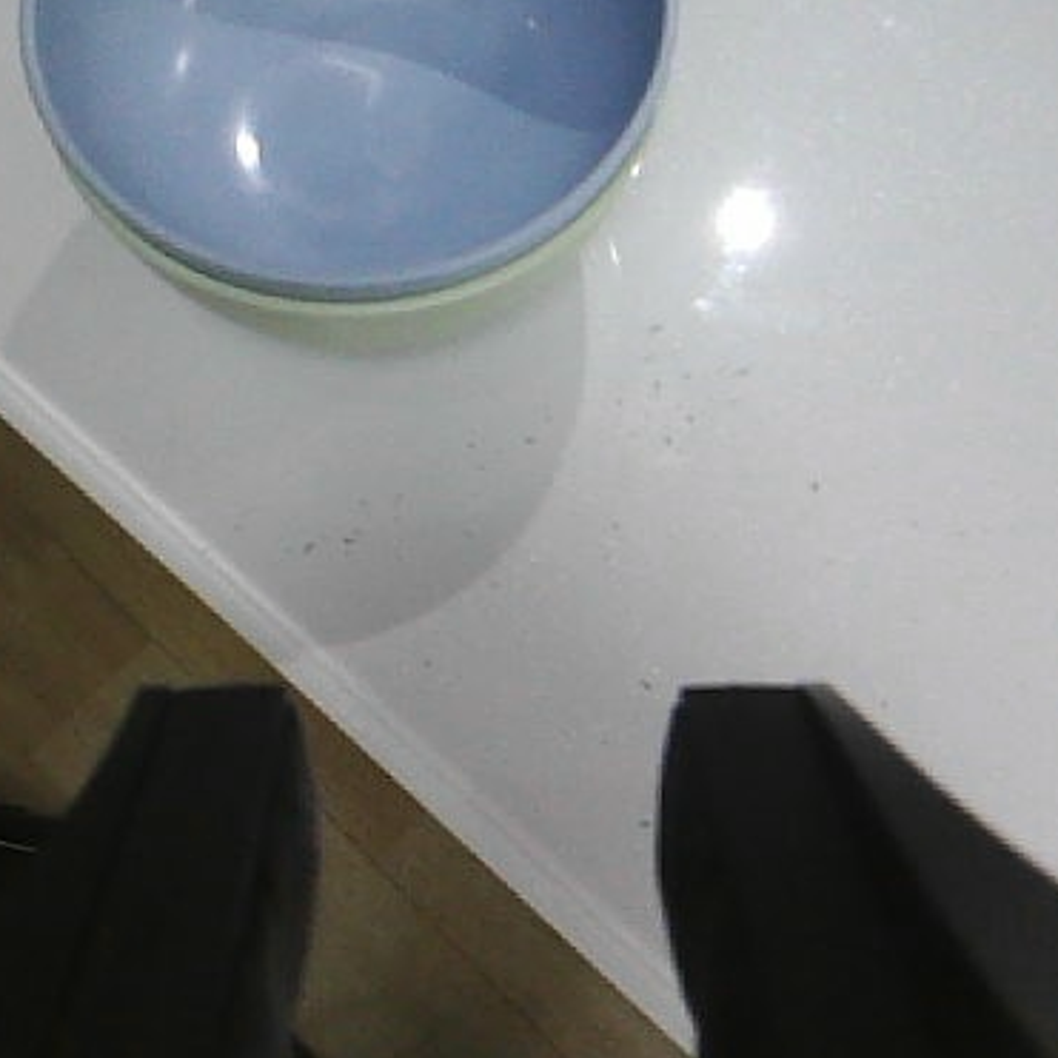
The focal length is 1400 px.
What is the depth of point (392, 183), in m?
0.337
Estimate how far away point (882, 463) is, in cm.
32.1
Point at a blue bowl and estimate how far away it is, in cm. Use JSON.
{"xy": [343, 27], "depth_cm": 34.8}
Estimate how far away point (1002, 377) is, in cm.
32.9
